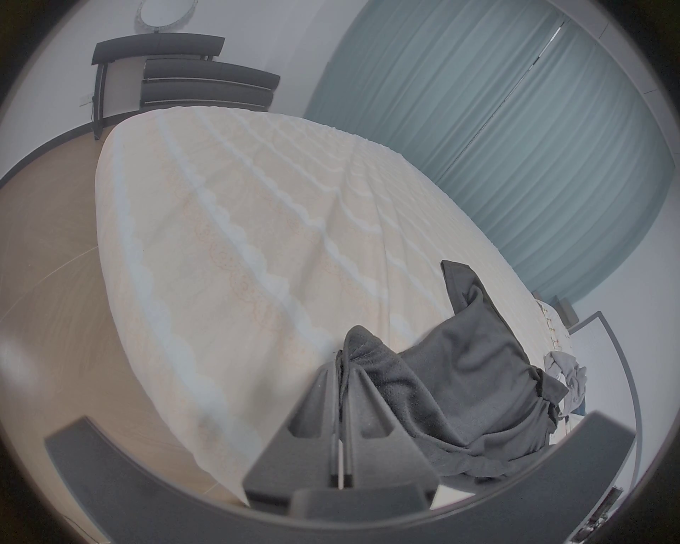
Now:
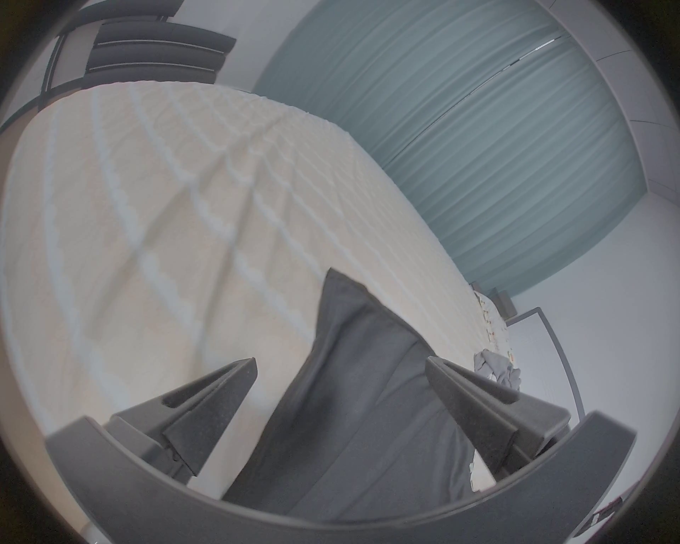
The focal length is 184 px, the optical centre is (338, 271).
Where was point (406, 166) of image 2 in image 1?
[457, 179]
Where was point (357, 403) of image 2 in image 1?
[480, 364]
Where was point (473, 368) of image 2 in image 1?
[544, 367]
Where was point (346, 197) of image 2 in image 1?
[425, 211]
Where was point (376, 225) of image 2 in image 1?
[452, 233]
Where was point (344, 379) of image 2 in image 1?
[469, 344]
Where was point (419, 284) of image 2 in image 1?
[494, 285]
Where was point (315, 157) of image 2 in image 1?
[393, 178]
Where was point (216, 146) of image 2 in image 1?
[333, 168]
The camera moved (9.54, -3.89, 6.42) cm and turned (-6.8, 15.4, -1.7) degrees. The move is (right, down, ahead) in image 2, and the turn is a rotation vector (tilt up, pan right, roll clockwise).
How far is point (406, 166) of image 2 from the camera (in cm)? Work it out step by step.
Match in image 1: (457, 179)
Lens distortion: too large to triangulate
Depth: about 127.6 cm
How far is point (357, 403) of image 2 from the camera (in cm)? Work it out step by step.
Match in image 1: (480, 364)
Lens distortion: too large to triangulate
Depth: about 15.9 cm
